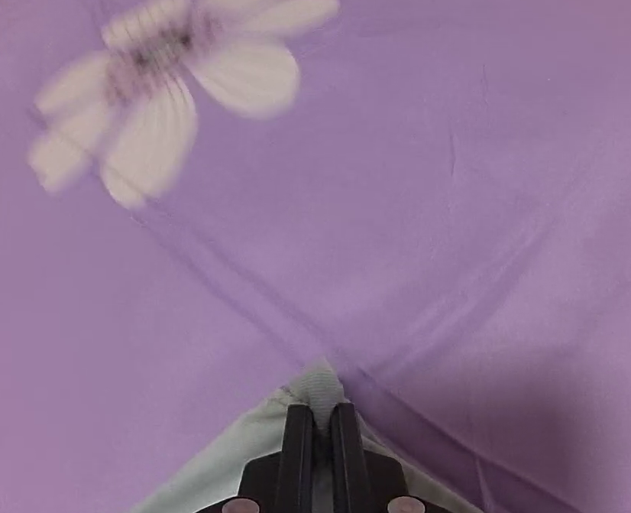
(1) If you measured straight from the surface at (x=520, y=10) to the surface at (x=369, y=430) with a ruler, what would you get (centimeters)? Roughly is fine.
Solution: 25 cm or so.
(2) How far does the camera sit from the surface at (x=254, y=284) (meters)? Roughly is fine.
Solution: About 0.17 m from the camera.
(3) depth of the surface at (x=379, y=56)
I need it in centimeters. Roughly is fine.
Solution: Around 24 cm.
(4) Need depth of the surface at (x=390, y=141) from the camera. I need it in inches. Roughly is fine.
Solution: Close to 8 in.
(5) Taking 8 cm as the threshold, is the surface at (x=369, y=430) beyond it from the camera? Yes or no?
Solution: Yes.
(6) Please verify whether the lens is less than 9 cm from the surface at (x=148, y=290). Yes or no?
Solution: No.
